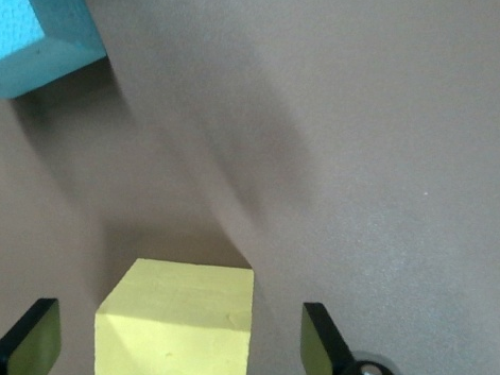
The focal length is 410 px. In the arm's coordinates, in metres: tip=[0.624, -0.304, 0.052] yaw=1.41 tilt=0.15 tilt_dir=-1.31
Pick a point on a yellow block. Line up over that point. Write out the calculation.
Yellow block: at (174, 323)
Where the gripper would land: (181, 323)
Gap right in the picture ~ -0.002 m
Gap up in the picture ~ 0.002 m
Picture right, in the arm's axes = (cos(yaw), sin(yaw)) = (cos(1.41), sin(1.41)) = (0.160, 0.987)
Picture up, in the arm's axes = (-sin(yaw), cos(yaw)) = (-0.987, 0.160)
Move = gap right * picture right + gap up * picture up = -0.002 * (0.160, 0.987) + 0.002 * (-0.987, 0.160) = (-0.002, -0.002) m
Goal = tip + move = (0.624, -0.304) + (-0.002, -0.002) = (0.622, -0.306) m
Distance to move = sqrt((-0.002)**2 + (-0.002)**2) = 0.003 m
Already lined up (within 0.02 m)? 0.003 < 0.02, so yes
